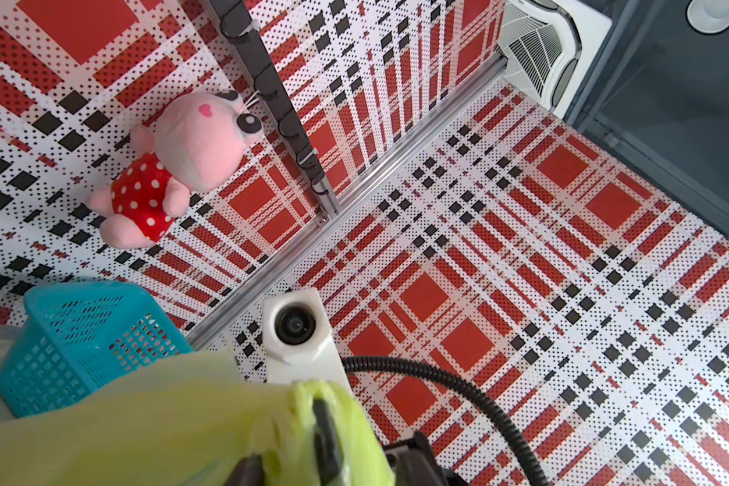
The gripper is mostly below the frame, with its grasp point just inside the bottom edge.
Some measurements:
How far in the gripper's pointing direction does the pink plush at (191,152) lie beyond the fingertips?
roughly 34.1 cm
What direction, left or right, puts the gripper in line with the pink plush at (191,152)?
left
